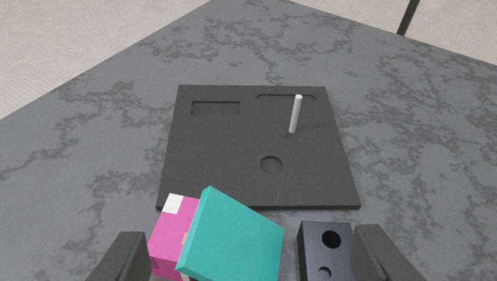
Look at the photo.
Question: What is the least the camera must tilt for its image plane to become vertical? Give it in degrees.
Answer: 48

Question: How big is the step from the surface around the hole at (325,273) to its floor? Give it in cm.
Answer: 0.4

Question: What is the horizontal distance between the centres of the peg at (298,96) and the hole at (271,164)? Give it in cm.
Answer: 5.8

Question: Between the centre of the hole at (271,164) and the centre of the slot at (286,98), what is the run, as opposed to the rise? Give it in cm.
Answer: 11.4

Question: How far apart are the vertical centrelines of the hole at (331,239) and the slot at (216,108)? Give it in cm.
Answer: 21.1

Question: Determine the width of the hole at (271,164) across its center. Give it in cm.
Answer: 2.6

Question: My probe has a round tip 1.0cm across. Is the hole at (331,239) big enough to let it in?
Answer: yes

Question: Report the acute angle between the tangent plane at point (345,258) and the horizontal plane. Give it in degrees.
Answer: 0

